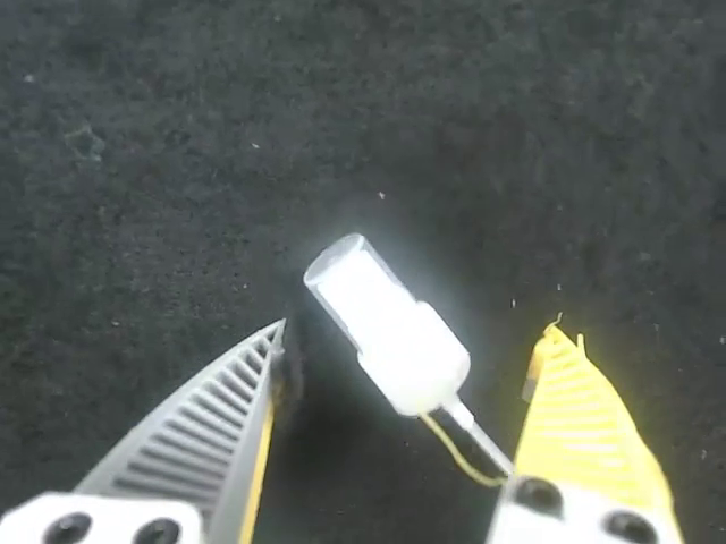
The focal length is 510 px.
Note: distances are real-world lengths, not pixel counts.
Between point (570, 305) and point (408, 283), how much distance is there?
1.78 inches

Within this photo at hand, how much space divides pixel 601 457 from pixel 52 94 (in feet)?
0.417

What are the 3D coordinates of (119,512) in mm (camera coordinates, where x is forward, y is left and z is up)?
(70, 31, -33)

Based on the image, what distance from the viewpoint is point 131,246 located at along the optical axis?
0.122 metres

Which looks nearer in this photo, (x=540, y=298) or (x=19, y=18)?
(x=19, y=18)

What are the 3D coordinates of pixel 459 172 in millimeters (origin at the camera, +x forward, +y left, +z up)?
(125, -27, 22)

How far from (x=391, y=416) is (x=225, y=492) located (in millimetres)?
72

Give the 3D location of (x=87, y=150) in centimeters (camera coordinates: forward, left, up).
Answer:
(11.4, 5.8, 2.5)

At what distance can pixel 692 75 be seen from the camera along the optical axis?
122 mm

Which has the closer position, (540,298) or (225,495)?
(225,495)

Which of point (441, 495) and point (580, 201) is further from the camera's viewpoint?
point (441, 495)

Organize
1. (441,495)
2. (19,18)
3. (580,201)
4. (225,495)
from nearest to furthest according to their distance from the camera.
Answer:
(225,495) → (19,18) → (580,201) → (441,495)

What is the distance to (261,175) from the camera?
0.120 m

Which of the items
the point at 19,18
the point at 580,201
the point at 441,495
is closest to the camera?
the point at 19,18

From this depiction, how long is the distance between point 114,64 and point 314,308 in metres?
0.071

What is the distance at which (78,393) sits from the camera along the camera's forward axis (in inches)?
5.25

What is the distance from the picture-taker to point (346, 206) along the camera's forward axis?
125 mm

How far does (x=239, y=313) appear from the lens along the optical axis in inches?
5.15

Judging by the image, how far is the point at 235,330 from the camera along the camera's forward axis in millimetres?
132

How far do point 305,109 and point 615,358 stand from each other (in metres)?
0.110

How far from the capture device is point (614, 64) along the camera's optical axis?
119 millimetres

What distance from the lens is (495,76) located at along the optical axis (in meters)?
0.118
